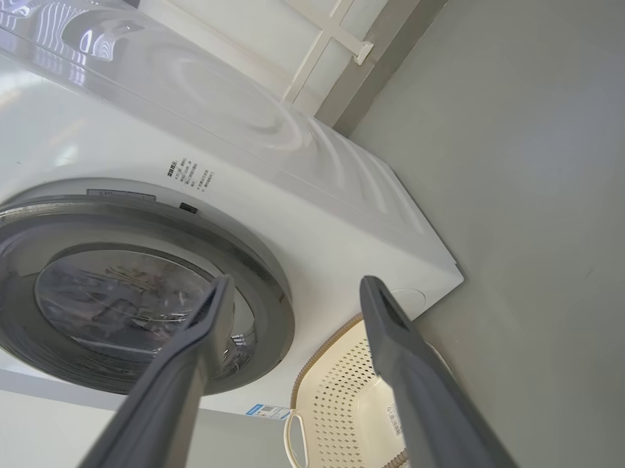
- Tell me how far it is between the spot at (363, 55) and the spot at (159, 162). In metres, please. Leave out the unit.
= 0.993
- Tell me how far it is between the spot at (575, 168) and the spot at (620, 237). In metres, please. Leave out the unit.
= 0.128
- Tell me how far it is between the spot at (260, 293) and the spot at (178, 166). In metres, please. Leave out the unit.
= 0.185
